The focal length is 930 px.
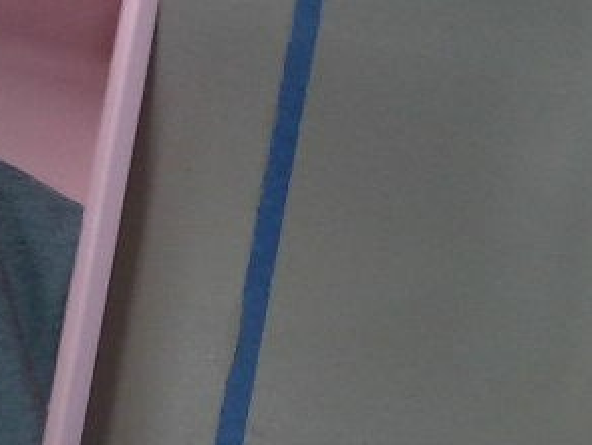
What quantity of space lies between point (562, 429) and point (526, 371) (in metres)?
0.03

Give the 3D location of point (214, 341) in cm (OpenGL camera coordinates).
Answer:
(-3.1, -4.4, -35.2)

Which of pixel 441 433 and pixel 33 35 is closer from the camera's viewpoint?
pixel 33 35

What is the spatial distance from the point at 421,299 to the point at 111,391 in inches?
4.74

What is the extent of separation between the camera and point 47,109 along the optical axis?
338mm

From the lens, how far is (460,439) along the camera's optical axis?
35.9 cm

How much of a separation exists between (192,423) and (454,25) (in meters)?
0.18

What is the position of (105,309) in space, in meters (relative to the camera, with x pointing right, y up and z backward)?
(-0.072, -0.033, -0.350)

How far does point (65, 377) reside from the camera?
0.25m

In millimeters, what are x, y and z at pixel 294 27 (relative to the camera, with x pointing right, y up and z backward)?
(0, 72, -339)

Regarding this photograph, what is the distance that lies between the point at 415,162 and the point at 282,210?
52 millimetres

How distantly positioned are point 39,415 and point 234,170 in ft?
0.36

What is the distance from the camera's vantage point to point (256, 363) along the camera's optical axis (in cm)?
35.3

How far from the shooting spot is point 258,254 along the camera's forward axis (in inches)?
13.72

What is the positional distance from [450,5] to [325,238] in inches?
3.82

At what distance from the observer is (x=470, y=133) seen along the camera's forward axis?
13.65 inches

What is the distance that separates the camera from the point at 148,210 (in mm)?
346

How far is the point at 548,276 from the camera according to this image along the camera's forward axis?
0.35 m

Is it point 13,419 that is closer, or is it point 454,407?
point 13,419

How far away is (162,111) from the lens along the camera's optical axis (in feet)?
1.12
